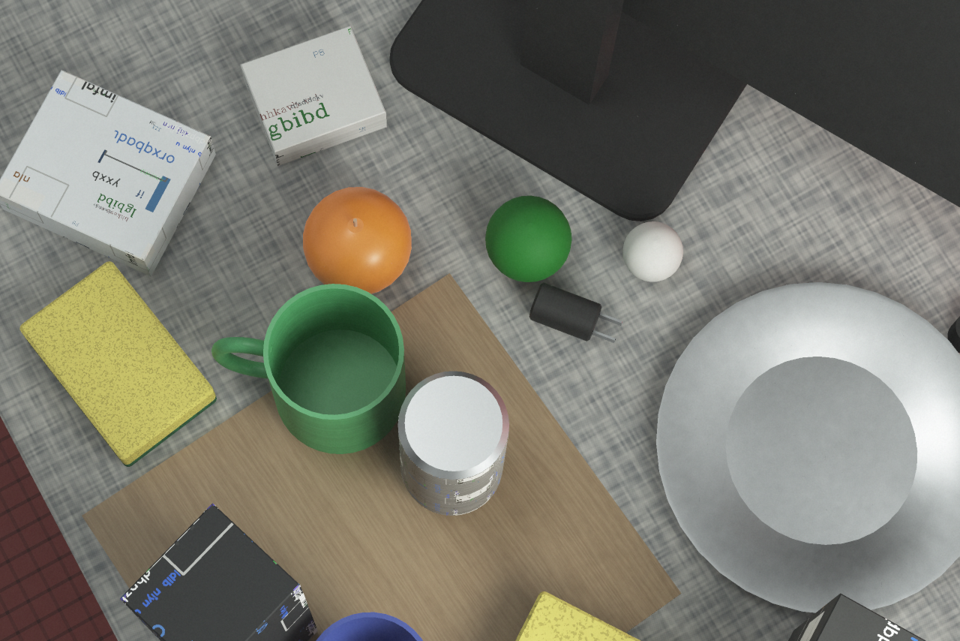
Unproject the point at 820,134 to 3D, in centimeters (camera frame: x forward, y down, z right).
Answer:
(141.5, -12.7, 23.2)

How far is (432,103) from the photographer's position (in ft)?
4.629

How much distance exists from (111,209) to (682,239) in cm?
37.9

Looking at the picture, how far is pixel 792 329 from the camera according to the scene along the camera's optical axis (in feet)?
4.479

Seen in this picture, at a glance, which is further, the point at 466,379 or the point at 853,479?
the point at 853,479

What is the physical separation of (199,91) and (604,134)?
0.909 ft

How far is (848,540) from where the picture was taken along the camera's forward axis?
52.51 inches

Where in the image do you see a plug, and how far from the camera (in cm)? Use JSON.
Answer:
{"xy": [568, 313], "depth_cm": 134.8}

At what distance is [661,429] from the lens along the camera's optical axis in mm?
1336

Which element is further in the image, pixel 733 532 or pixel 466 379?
pixel 733 532

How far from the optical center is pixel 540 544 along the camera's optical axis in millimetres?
1331

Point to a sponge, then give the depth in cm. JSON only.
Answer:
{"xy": [118, 363], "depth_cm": 133.3}

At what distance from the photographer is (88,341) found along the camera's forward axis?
4.385 feet

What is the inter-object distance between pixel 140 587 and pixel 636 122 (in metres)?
0.488

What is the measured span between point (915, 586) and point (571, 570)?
8.56 inches

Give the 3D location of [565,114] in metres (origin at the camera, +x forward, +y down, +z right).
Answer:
(1.404, -0.140, 0.058)

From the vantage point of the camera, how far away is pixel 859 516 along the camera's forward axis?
133.8 centimetres

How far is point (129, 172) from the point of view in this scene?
135.8 cm

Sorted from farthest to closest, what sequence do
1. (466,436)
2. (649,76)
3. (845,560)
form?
(649,76) > (845,560) > (466,436)
